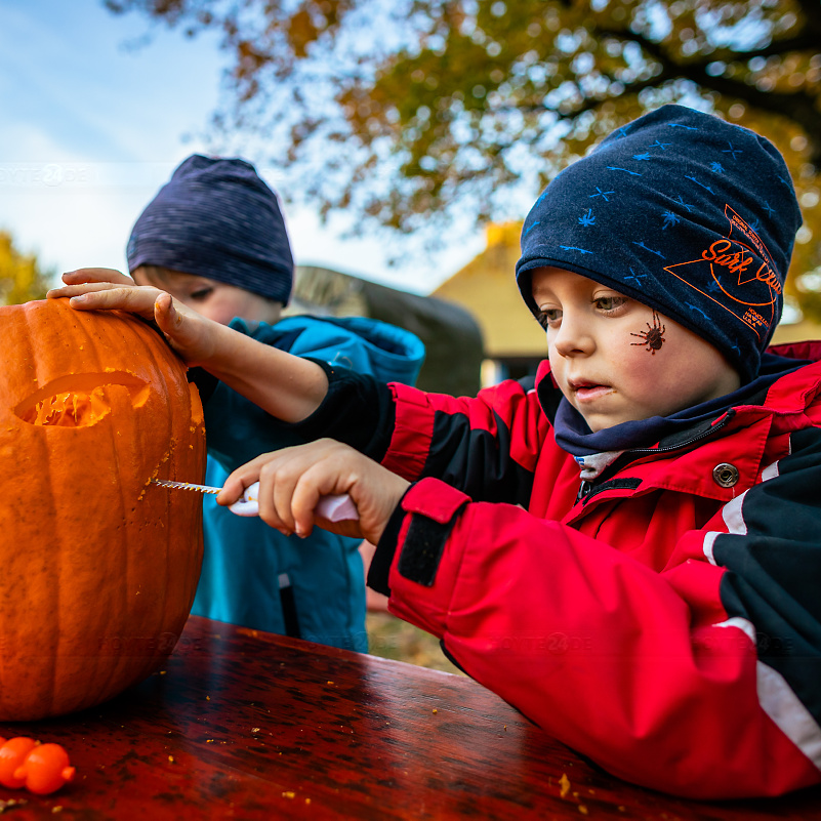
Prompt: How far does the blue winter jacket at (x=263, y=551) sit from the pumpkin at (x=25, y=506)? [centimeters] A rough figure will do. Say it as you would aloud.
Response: Forty-two centimetres

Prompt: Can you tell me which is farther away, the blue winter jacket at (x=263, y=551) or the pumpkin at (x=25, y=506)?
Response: The blue winter jacket

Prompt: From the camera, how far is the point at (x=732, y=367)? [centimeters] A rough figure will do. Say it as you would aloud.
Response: Sixty-three centimetres

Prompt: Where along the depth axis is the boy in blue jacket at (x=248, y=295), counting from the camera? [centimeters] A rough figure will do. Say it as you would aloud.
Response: Ninety-six centimetres

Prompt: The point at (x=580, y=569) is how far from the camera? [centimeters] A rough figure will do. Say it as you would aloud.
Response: Forty-eight centimetres

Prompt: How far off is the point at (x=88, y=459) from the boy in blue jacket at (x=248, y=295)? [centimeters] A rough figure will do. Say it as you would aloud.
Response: Forty-four centimetres

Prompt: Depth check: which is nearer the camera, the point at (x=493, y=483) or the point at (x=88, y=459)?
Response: The point at (x=88, y=459)

